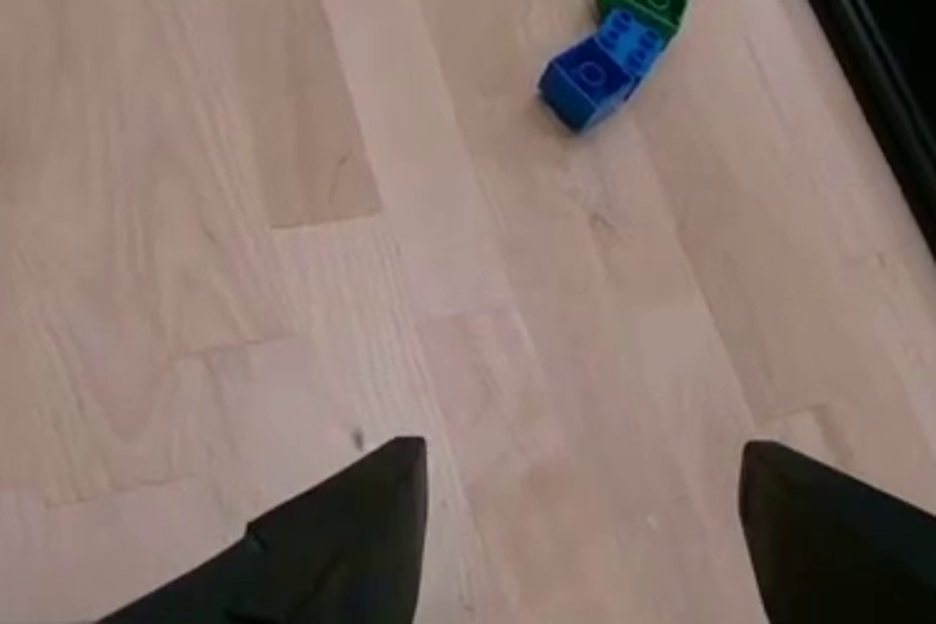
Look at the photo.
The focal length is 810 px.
Q1. Would the fingertips go beyond being level with the block located at (582, 86) if the gripper moved 41 cm the way it points? Write 1 for yes and 0 for no.
A1. 1

Q2. Does the block located at (582, 86) fall outside a 2 cm band around the gripper's pointing axis? (Note: this means strictly more than that distance away.)
Write 1 for yes and 0 for no.
A2. 1

